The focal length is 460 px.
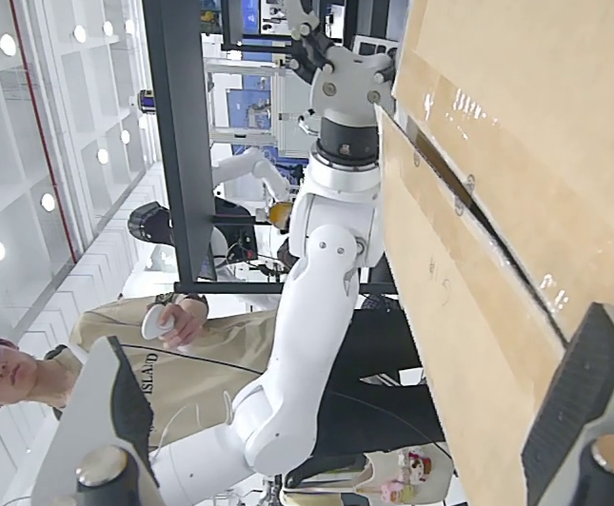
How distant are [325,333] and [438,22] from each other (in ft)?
1.18

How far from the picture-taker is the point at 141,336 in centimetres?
107.0

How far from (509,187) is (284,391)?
453mm

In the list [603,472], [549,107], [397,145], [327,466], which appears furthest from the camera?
[327,466]

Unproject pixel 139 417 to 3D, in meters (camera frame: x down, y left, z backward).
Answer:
(0.035, 0.035, -0.099)

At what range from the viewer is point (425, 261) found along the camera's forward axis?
24.8 centimetres

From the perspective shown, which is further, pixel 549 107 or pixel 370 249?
pixel 370 249

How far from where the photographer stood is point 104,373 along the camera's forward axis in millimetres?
104

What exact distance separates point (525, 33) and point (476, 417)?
0.15 meters

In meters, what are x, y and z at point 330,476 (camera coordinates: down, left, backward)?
(0.593, -0.058, -1.160)

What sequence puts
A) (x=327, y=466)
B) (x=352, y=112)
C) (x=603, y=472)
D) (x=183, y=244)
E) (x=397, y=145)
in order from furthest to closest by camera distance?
(x=327, y=466)
(x=183, y=244)
(x=352, y=112)
(x=397, y=145)
(x=603, y=472)

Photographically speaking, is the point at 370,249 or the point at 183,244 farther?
the point at 183,244

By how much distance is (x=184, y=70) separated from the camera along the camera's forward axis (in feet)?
2.73

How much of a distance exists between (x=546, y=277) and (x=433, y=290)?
10.7 cm

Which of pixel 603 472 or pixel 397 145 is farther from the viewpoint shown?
pixel 397 145

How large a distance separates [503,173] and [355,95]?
274 millimetres

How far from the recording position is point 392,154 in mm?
319

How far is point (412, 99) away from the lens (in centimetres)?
27.2

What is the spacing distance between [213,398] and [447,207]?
33.61 inches

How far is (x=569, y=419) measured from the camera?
7.4cm

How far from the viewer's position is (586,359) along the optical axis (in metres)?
0.08

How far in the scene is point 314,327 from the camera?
51.7 cm

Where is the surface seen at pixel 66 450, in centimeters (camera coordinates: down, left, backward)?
(3.7, 4.4, -8.7)
